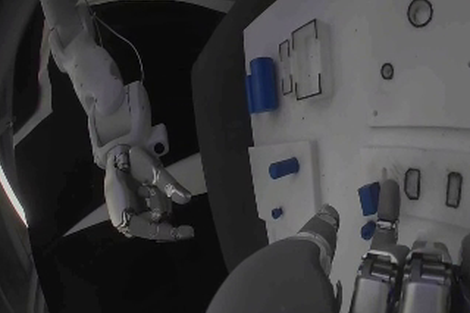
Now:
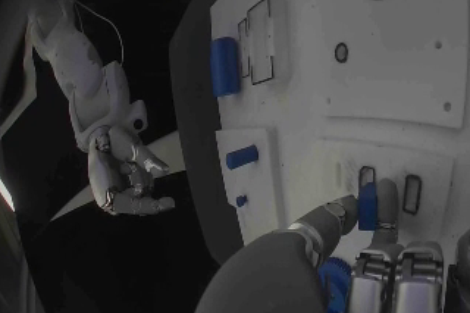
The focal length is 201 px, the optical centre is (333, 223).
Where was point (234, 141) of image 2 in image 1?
[271, 155]
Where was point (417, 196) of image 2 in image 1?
[459, 191]
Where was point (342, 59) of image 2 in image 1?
[388, 76]
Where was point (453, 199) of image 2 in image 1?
out of view
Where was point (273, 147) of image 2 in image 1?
[315, 158]
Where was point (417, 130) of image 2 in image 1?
[455, 135]
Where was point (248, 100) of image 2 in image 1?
[287, 116]
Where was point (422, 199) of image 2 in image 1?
[462, 193]
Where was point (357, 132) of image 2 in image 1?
[401, 141]
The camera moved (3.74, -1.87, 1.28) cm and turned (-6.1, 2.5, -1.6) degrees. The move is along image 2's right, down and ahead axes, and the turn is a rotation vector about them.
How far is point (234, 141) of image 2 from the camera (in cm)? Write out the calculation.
In image 1: (271, 155)
Lens distortion: too large to triangulate
Depth by eye ≈ 25.1 cm
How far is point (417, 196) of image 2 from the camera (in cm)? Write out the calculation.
In image 1: (459, 191)
Lens distortion: too large to triangulate
Depth by eye ≈ 13.1 cm
